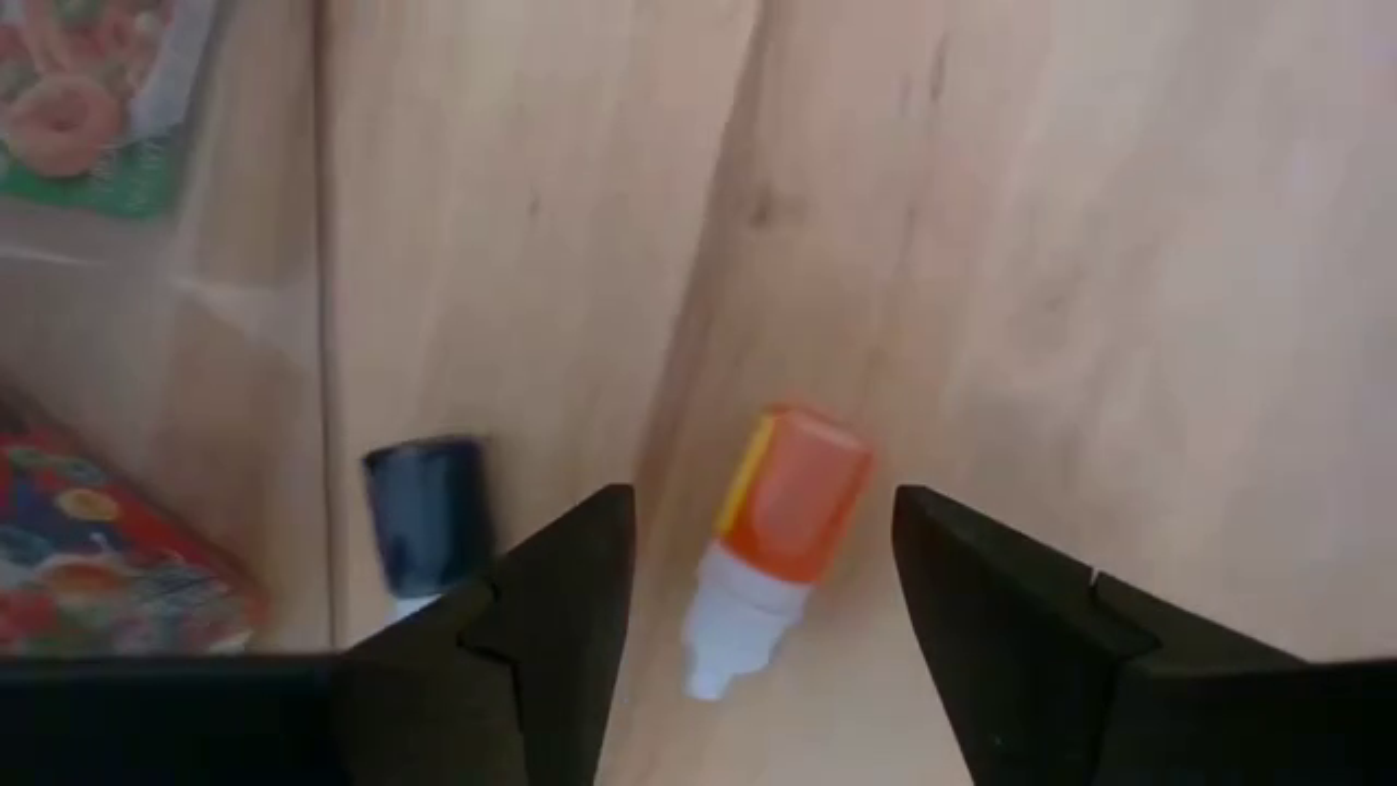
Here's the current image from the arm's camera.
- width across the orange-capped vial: 0.017 m.
